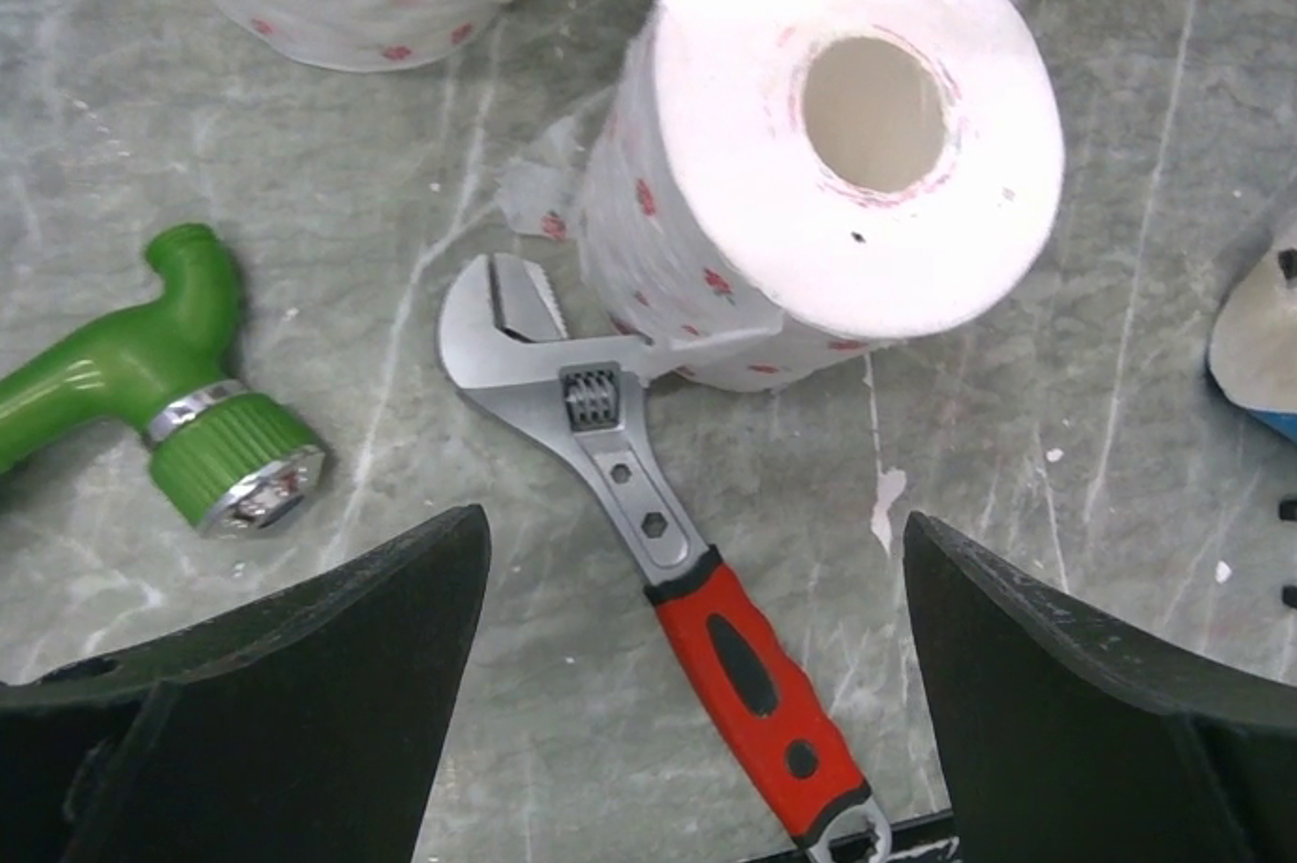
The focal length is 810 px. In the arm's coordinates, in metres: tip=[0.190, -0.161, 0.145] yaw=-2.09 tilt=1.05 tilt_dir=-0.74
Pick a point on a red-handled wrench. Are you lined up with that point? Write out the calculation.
Red-handled wrench: at (759, 681)
Spot straight below the gripper: (564, 526)
Gap right in the image ≈ 0.065 m
Gap up in the image ≈ -0.053 m
Image right, in the arm's axes = (cos(yaw), sin(yaw)) = (cos(-2.09), sin(-2.09)) = (-0.496, -0.868)
Image up, in the arm's axes = (-sin(yaw), cos(yaw)) = (0.868, -0.496)
Move = gap right × image right + gap up × image up = 0.065 × (-0.496, -0.868) + (-0.053) × (0.868, -0.496) = (-0.078, -0.030) m
Goal = tip + move = (0.190, -0.161) + (-0.078, -0.030) = (0.112, -0.191) m
Length of the move = √((-0.078)² + (-0.030)²) = 0.084 m
Lined up (within 0.02 m)? 0.084 ≥ 0.02, so no
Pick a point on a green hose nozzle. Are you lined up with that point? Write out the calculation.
Green hose nozzle: at (139, 381)
Spot straight below the gripper: (564, 526)
Gap right in the image ≈ -0.120 m
Gap up in the image ≈ 0.037 m
Image right, in the arm's axes = (cos(yaw), sin(yaw)) = (cos(-2.09), sin(-2.09)) = (-0.496, -0.868)
Image up, in the arm's axes = (-sin(yaw), cos(yaw)) = (0.868, -0.496)
Move = gap right × image right + gap up × image up = -0.120 × (-0.496, -0.868) + 0.037 × (0.868, -0.496) = (0.092, 0.086) m
Goal = tip + move = (0.190, -0.161) + (0.092, 0.086) = (0.282, -0.075) m
Length of the move = √(0.092² + 0.086²) = 0.126 m
Lined up (within 0.02 m)? 0.126 ≥ 0.02, so no
